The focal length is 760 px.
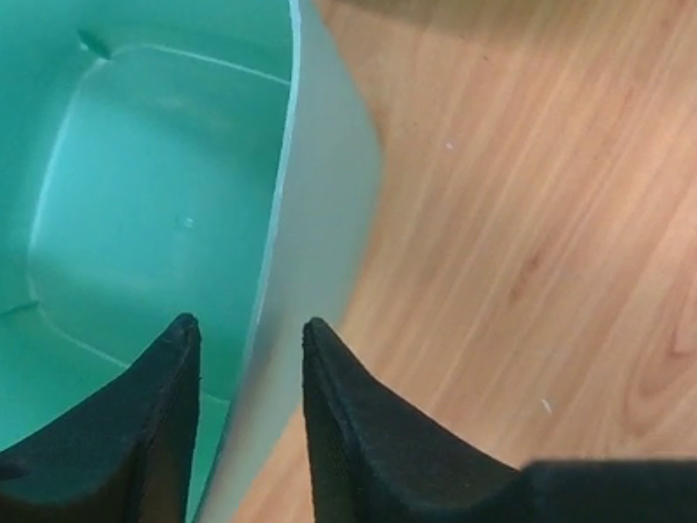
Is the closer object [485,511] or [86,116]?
[485,511]

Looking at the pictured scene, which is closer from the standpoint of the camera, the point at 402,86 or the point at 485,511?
the point at 485,511

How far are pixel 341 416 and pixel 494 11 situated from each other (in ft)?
0.999

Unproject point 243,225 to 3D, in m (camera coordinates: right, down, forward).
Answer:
(-0.049, -0.017, 0.347)

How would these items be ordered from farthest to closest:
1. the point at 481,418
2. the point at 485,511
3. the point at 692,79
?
the point at 481,418 > the point at 692,79 > the point at 485,511

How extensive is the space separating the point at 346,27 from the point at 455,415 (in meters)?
0.196

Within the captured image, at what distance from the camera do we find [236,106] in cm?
34.4

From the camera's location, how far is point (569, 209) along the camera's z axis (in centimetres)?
35.0

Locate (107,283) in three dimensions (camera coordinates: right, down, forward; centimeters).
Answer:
(-11.9, 1.1, 36.2)

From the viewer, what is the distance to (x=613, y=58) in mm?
344

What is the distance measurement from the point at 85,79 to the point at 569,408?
10.80 inches

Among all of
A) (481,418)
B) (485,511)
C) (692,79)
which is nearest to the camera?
(485,511)

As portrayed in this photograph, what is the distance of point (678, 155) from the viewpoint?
337mm

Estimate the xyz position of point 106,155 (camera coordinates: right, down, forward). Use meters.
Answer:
(-0.120, -0.052, 0.361)

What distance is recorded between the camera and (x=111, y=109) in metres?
0.360

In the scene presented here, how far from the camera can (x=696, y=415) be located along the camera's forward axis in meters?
0.336

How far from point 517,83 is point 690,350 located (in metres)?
0.136

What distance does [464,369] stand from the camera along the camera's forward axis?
14.34 inches

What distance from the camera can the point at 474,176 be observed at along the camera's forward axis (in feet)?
1.188

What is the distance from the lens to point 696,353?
13.22 inches

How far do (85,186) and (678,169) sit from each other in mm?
270

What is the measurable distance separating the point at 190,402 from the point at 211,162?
0.799 feet
